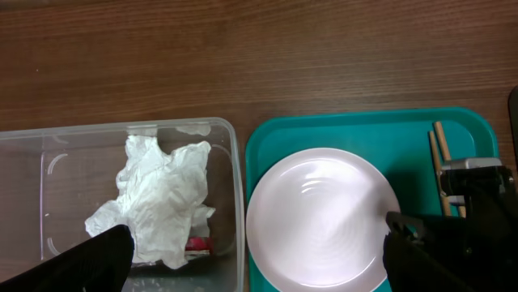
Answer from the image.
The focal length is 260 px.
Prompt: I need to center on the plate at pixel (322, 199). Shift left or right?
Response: right

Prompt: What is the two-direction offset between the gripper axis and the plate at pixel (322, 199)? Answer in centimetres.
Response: right by 8.1 centimeters, down by 13.8 centimeters

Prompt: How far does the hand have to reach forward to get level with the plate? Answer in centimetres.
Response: 20.3 centimeters

